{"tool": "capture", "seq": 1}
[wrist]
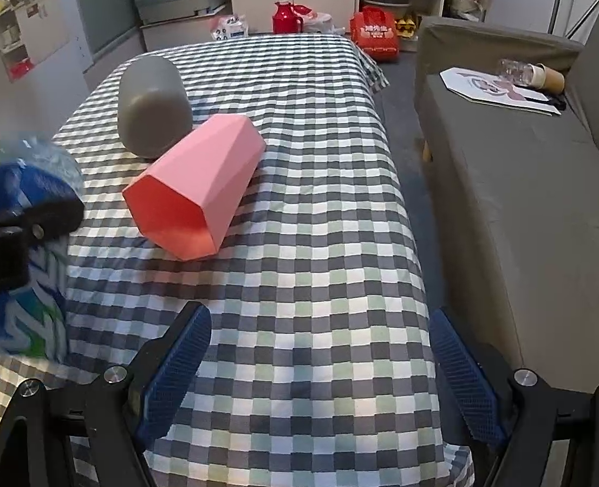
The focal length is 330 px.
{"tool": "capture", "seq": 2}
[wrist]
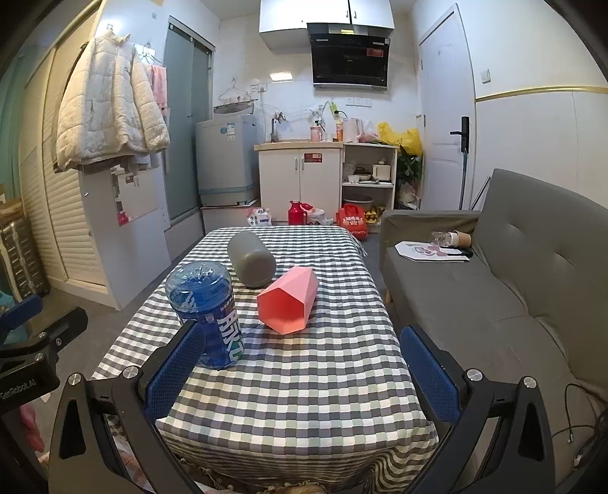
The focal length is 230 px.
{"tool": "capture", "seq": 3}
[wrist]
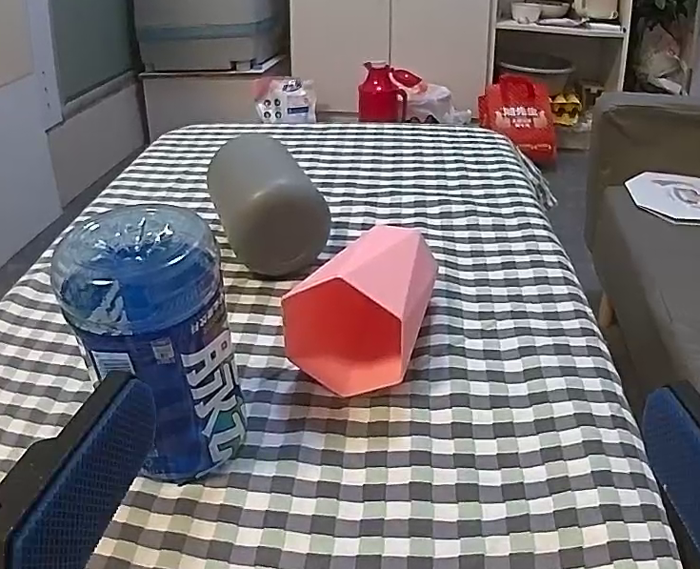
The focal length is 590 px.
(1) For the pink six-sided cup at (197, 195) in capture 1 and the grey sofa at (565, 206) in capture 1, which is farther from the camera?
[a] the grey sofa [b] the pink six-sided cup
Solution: a
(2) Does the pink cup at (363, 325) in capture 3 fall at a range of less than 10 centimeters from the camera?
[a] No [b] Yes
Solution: a
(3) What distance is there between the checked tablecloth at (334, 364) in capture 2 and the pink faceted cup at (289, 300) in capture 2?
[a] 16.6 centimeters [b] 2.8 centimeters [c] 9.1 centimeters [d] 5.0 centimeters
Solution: c
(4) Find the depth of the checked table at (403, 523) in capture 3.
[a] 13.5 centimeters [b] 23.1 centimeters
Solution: b
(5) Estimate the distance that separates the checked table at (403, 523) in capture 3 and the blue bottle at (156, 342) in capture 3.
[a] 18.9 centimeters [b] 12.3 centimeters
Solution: b
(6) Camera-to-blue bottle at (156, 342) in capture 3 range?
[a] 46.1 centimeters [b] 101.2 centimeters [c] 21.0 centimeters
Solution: c
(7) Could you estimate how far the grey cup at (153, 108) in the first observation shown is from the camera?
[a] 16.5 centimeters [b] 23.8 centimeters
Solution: b
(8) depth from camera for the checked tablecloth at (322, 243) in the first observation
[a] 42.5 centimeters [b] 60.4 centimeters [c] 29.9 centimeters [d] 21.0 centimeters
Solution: d
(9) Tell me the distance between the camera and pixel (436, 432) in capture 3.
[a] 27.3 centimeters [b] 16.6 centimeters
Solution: a
